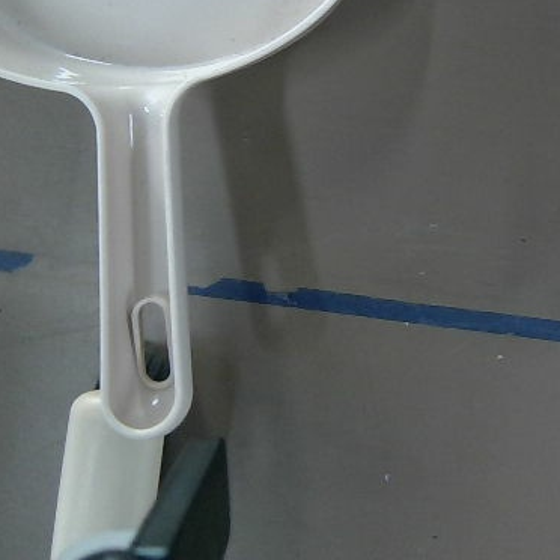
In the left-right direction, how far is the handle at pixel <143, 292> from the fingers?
Left by 10.1 cm
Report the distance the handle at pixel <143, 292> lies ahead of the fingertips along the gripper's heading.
Around 10.3 cm
